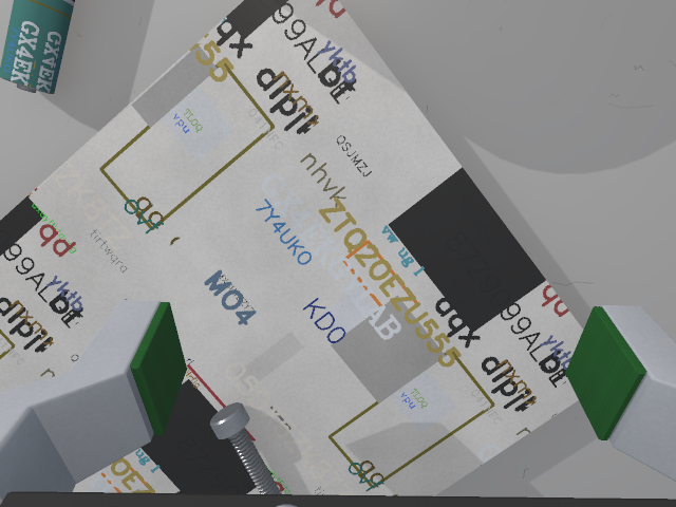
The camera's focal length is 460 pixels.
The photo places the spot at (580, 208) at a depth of 6 in.
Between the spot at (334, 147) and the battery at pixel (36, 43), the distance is 4 in.
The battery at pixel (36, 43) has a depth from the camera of 5 in.
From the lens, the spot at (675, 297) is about 6 in away.
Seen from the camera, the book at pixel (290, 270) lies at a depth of 6 in.
